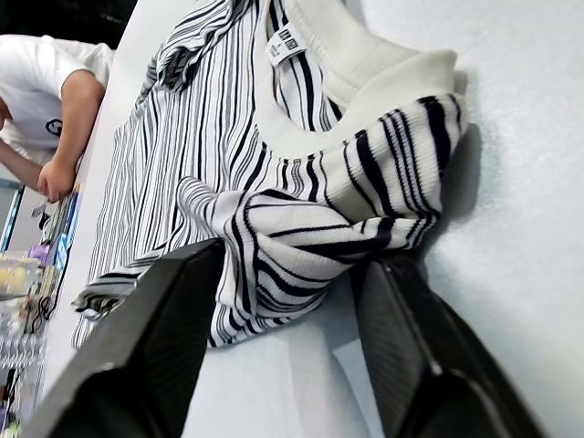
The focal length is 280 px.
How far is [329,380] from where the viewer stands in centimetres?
9.8

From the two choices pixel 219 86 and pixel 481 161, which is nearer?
pixel 481 161

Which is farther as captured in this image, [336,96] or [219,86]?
[219,86]

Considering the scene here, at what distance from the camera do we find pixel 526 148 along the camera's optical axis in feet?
0.240

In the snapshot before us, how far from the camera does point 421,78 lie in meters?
0.077

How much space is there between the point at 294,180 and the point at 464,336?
0.072m

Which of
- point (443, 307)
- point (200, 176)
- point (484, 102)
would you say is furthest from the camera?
point (200, 176)

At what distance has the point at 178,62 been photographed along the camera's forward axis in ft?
0.856

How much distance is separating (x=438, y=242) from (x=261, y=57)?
0.142 m

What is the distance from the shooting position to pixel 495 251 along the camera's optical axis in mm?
73

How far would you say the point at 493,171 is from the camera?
77mm

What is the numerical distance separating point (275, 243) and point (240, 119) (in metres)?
0.114

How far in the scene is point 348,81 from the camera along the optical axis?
106mm

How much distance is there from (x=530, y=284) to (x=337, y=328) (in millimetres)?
58

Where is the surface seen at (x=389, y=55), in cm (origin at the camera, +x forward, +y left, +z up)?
(9.5, -3.2, 6.1)

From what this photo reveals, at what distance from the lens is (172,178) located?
23.7 centimetres

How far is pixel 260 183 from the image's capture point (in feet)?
0.439

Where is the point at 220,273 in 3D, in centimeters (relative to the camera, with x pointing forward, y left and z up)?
(8.9, 2.4, -1.3)

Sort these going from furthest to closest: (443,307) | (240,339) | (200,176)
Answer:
(200,176) > (240,339) > (443,307)

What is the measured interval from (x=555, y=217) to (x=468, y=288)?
1.03 inches

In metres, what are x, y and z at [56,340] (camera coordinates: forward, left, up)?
(0.432, 0.375, -0.168)

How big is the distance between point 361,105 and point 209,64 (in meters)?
0.194

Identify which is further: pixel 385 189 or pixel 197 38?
pixel 197 38
